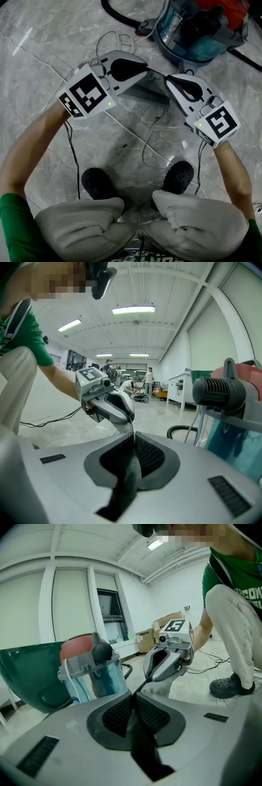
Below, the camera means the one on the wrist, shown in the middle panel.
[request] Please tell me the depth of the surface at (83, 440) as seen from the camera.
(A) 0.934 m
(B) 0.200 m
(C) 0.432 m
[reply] C
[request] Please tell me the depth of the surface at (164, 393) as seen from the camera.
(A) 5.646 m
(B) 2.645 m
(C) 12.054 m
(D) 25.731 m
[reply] B
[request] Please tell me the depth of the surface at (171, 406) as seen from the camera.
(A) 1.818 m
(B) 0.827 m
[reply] A
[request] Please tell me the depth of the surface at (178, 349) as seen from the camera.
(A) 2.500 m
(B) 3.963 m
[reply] A
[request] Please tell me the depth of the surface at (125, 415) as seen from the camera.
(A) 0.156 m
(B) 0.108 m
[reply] A
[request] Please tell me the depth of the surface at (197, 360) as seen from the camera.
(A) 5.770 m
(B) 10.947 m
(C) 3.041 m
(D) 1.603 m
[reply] D
